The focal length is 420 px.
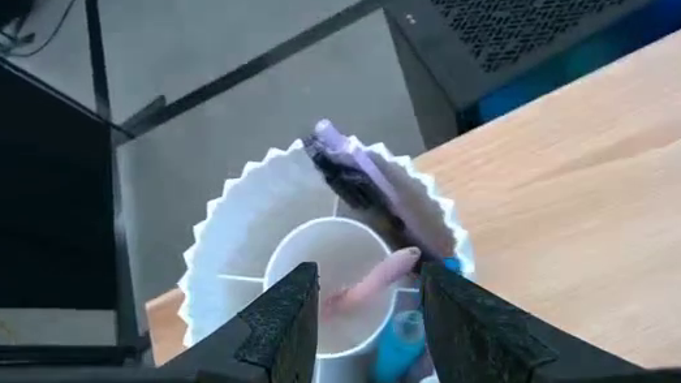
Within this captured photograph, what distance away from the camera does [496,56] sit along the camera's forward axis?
2.057 feet

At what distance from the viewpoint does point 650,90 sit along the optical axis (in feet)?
0.843

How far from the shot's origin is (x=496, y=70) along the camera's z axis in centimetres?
62.0

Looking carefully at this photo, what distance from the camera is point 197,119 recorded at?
1.547 metres

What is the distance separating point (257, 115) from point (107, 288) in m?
0.748

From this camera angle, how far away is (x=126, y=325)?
132.5 cm

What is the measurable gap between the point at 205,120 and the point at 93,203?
47.5 centimetres

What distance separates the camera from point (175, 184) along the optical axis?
4.859 ft

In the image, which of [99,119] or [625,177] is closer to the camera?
[625,177]

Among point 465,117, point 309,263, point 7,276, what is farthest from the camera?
point 7,276

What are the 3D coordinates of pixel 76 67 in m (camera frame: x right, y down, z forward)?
(-1.225, -0.575, 1.939)

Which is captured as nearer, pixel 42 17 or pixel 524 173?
pixel 524 173

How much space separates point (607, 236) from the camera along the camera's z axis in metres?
0.239

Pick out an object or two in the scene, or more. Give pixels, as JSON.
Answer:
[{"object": "white fluted cup", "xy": [228, 232]}]

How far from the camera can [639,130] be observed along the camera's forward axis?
0.251 metres

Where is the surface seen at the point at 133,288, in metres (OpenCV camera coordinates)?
(-0.700, 0.328, 1.393)

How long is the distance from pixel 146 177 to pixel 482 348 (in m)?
1.643

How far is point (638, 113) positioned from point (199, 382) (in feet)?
0.978
